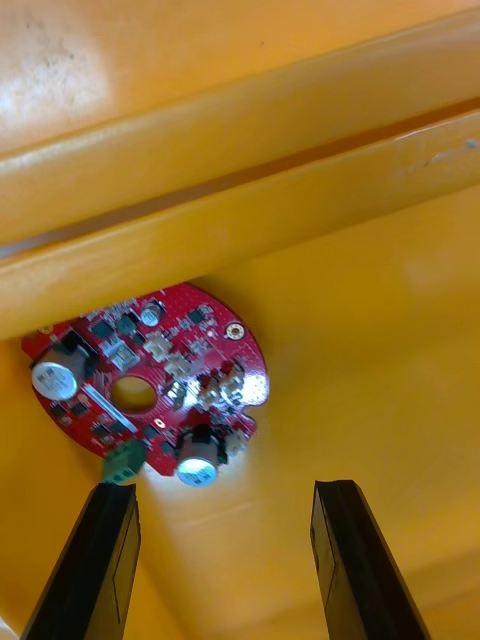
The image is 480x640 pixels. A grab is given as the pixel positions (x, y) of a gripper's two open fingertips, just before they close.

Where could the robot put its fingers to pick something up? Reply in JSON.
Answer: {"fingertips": [[139, 373], [199, 333]]}

